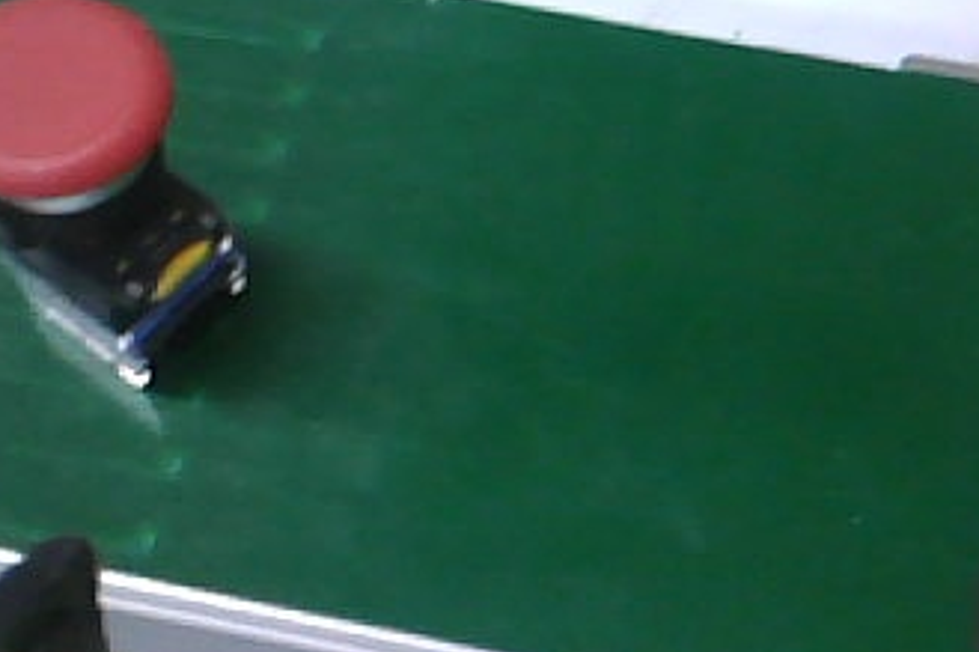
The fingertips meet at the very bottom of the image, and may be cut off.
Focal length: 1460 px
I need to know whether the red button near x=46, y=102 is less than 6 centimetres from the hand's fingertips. no
